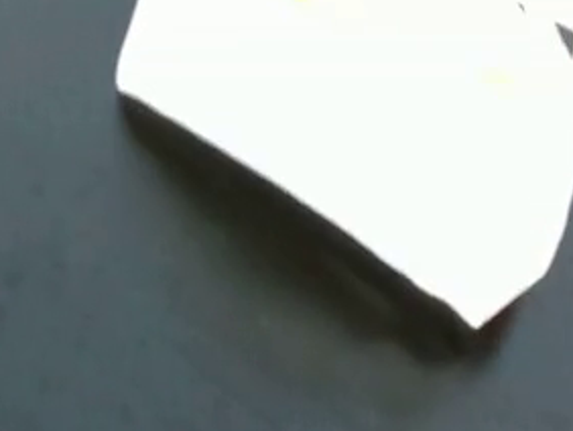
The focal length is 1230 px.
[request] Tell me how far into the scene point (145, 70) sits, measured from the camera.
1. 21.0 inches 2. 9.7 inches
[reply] 1
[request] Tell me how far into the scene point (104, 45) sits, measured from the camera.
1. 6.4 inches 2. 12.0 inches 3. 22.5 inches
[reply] 3
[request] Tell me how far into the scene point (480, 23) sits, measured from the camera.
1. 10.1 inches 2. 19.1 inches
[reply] 2
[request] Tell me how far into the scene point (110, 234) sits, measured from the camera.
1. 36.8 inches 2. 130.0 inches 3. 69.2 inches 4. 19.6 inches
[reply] 4
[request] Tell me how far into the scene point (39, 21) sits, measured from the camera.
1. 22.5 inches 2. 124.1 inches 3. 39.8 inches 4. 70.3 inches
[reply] 1
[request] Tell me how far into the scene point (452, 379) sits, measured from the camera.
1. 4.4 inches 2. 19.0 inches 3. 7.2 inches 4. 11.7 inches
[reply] 2
